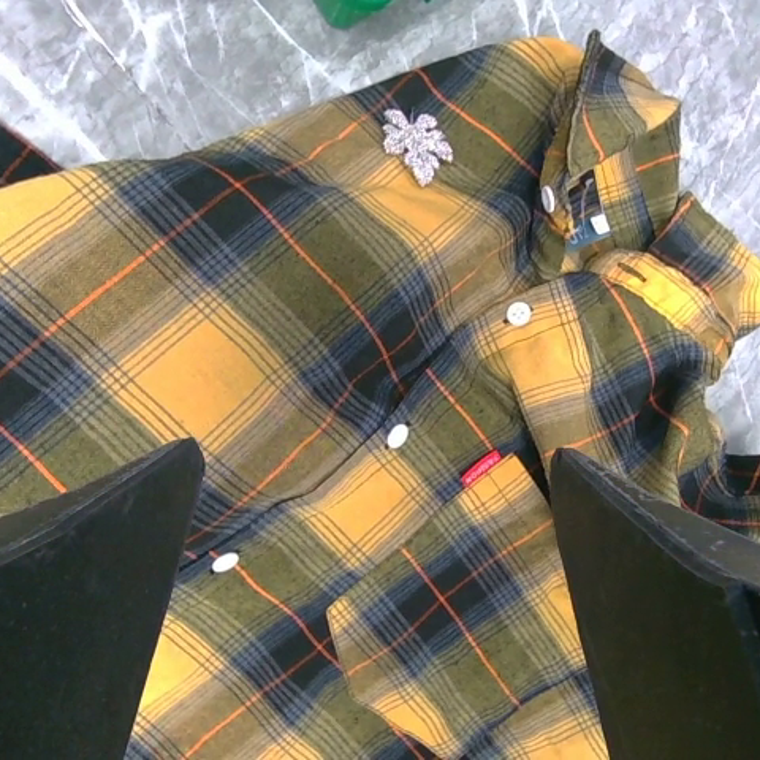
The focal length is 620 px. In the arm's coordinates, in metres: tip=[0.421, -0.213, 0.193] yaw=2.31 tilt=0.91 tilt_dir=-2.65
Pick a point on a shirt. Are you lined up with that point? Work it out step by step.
Shirt: pixel (288, 364)
Where the gripper would land if it went straight down: (297, 421)
Error right in the image ≈ -0.005 m
Error up in the image ≈ 0.025 m
Image right, in the arm's axes = (cos(yaw), sin(yaw)) = (cos(2.31), sin(2.31)) = (-0.674, 0.739)
Image up, in the arm's axes = (-sin(yaw), cos(yaw)) = (-0.739, -0.674)
Move = error right * image right + error up * image up = -0.005 * (-0.674, 0.739) + 0.025 * (-0.739, -0.674) = (-0.015, -0.021) m
Target = tip + move = (0.421, -0.213) + (-0.015, -0.021) = (0.406, -0.234) m
Distance to move = sqrt((-0.015)^2 + (-0.021)^2) = 0.026 m
Lined up (within 0.02 m)? 0.026 >= 0.02, so no
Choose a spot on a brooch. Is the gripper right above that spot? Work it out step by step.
Brooch: pixel (417, 146)
Where the gripper would land if it went straight down: (297, 421)
Error right in the image ≈ 0.063 m
Error up in the image ≈ 0.137 m
Image right, in the arm's axes = (cos(yaw), sin(yaw)) = (cos(2.31), sin(2.31)) = (-0.674, 0.739)
Image up, in the arm's axes = (-sin(yaw), cos(yaw)) = (-0.739, -0.674)
Move = error right * image right + error up * image up = 0.063 * (-0.674, 0.739) + 0.137 * (-0.739, -0.674) = (-0.144, -0.046) m
Target = tip + move = (0.421, -0.213) + (-0.144, -0.046) = (0.277, -0.259) m
Distance to move = sqrt((-0.144)^2 + (-0.046)^2) = 0.151 m
Lined up (within 0.02 m)? 0.151 >= 0.02, so no
